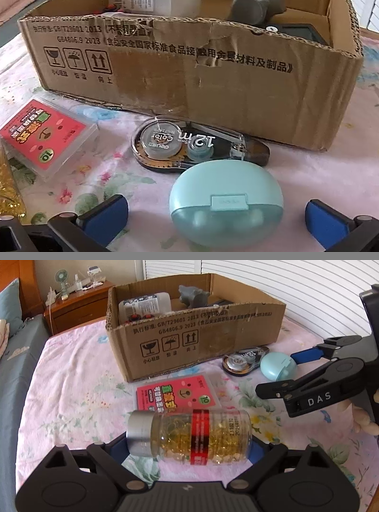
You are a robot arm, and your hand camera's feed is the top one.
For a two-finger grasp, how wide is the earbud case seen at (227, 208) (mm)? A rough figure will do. 58mm.
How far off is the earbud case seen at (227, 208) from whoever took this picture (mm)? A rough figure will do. 130mm.
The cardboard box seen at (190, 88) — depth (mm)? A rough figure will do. 169mm.
